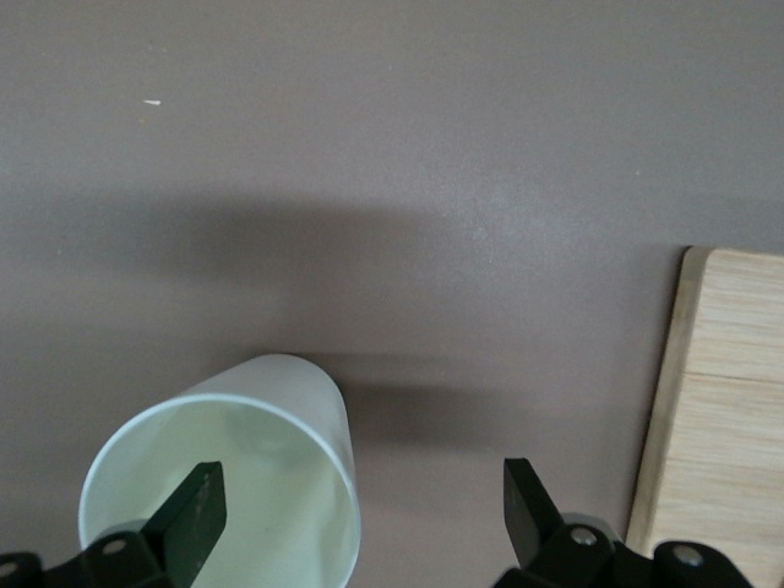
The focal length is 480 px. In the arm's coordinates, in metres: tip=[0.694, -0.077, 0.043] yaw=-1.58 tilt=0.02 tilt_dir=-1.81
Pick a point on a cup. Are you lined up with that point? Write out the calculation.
Cup: pixel (287, 533)
Where the gripper would land: (363, 468)
Gap right in the image ≈ -0.028 m
Gap up in the image ≈ -0.025 m
Image right, in the arm's axes = (cos(yaw), sin(yaw)) = (cos(-1.58), sin(-1.58)) = (-0.009, -1.000)
Image up, in the arm's axes = (-sin(yaw), cos(yaw)) = (1.000, -0.009)
Move = gap right × image right + gap up × image up = -0.028 × (-0.009, -1.000) + (-0.025) × (1.000, -0.009) = (-0.025, 0.028) m
New position = tip + move = (0.694, -0.077) + (-0.025, 0.028) = (0.669, -0.049) m
Length of the move = √((-0.025)² + 0.028²) = 0.038 m
Lined up (within 0.02 m)? 0.038 ≥ 0.02, so no
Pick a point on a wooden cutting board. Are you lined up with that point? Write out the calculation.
Wooden cutting board: pixel (712, 472)
Where the gripper would land: (363, 468)
Gap right in the image ≈ 0.145 m
Gap up in the image ≈ -0.021 m
Image right, in the arm's axes = (cos(yaw), sin(yaw)) = (cos(-1.58), sin(-1.58)) = (-0.009, -1.000)
Image up, in the arm's axes = (-sin(yaw), cos(yaw)) = (1.000, -0.009)
Move = gap right × image right + gap up × image up = 0.145 × (-0.009, -1.000) + (-0.021) × (1.000, -0.009) = (-0.022, -0.145) m
New position = tip + move = (0.694, -0.077) + (-0.022, -0.145) = (0.672, -0.222) m
Length of the move = √((-0.022)² + (-0.145)²) = 0.147 m
Lined up (within 0.02 m)? 0.147 ≥ 0.02, so no
